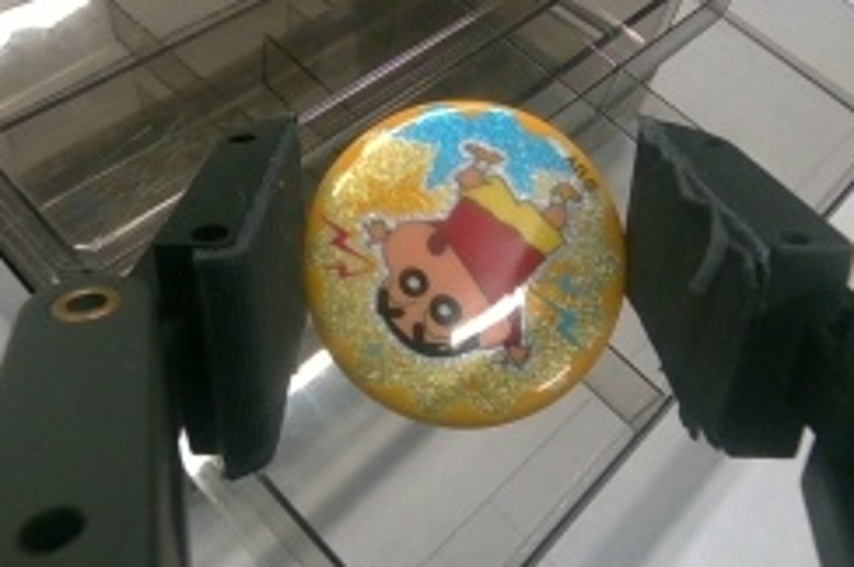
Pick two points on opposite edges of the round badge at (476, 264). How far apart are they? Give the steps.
Actual span ≈ 4.0 cm
Edges: (306, 264), (621, 264)
Apparent span = 621 − 306 = 315 px
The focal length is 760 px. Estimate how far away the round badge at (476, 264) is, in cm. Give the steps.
Distance from the camera = focal length × actual span / apparent span = 760 × 4.0 / 315 = 9.7 cm
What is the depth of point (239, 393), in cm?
8.2
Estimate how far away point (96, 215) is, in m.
0.144
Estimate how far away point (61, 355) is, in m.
0.069
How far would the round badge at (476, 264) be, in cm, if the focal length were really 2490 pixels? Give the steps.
Distance from the camera = focal length × actual span / apparent span = 2490 × 4.0 / 315 = 31.6 cm
